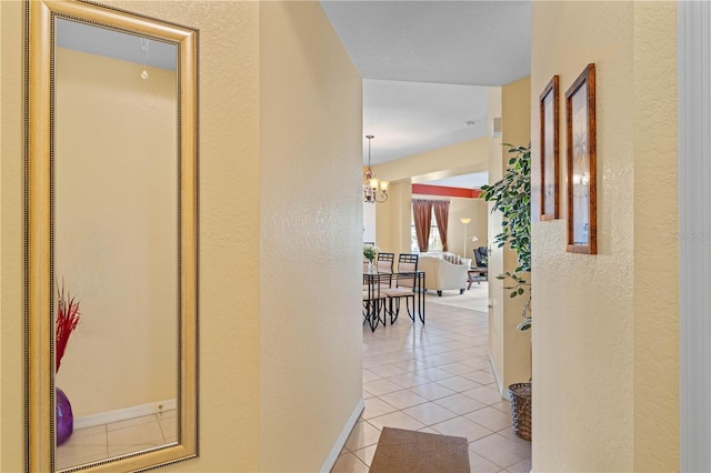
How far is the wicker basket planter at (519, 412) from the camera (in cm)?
274.6
